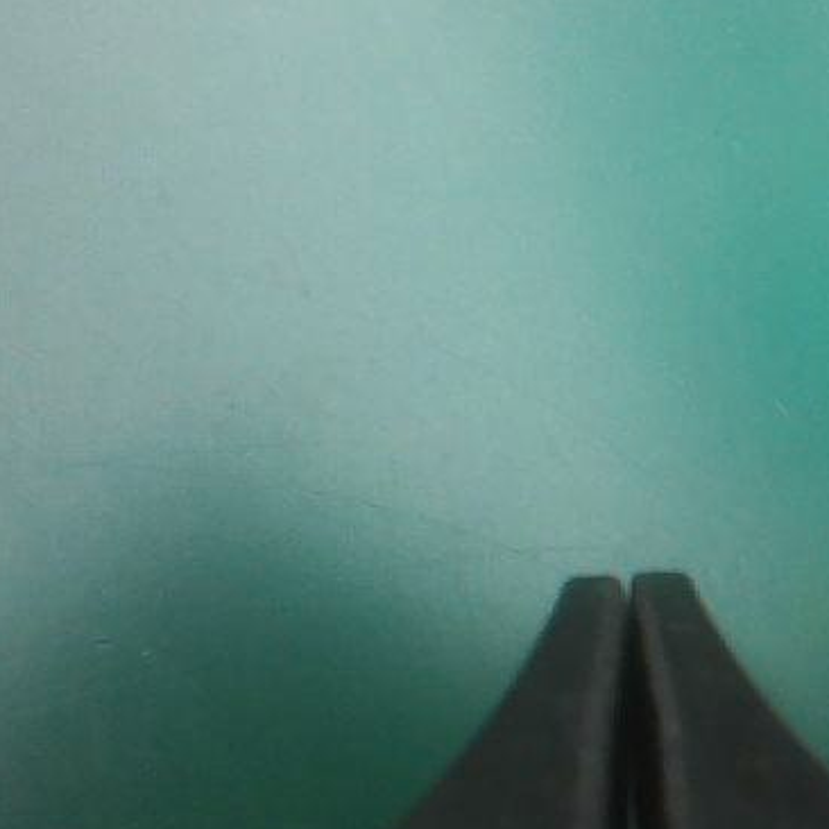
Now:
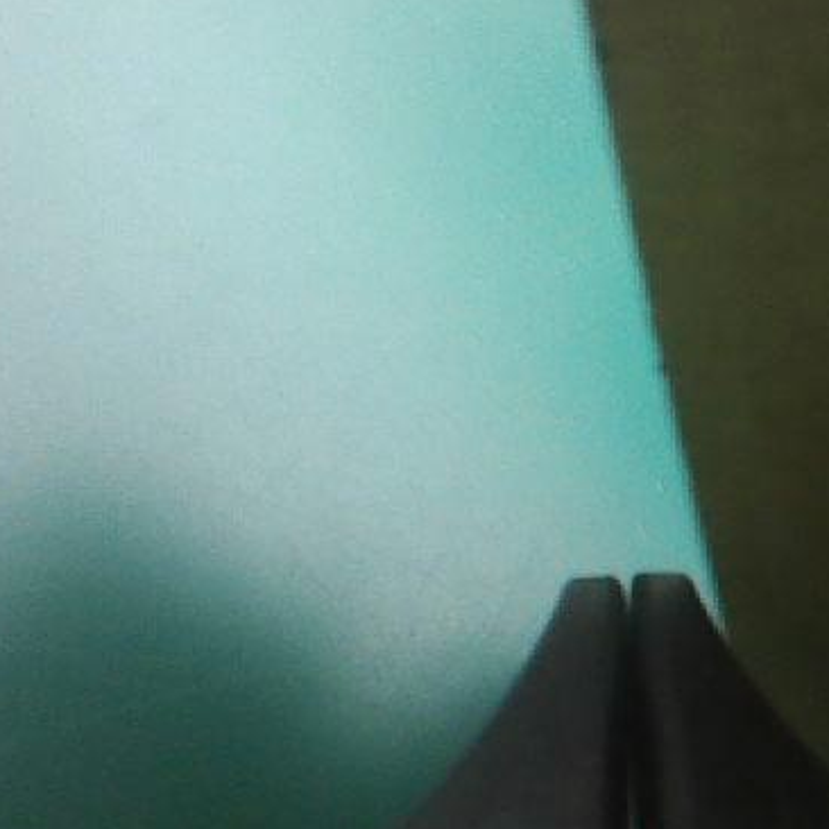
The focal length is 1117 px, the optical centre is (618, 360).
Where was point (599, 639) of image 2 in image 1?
on the gripper
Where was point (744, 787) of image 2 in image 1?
on the gripper
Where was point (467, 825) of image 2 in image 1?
on the gripper
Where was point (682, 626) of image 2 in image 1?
on the gripper
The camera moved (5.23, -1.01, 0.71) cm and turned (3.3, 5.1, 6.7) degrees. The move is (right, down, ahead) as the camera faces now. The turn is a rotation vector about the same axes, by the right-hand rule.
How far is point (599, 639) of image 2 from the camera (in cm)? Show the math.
Match in image 1: it moves with the camera, so can't triangulate
Depth by eye ≈ 9.9 cm
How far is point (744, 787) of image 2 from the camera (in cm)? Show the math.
Match in image 1: it moves with the camera, so can't triangulate
Depth by eye ≈ 7.7 cm
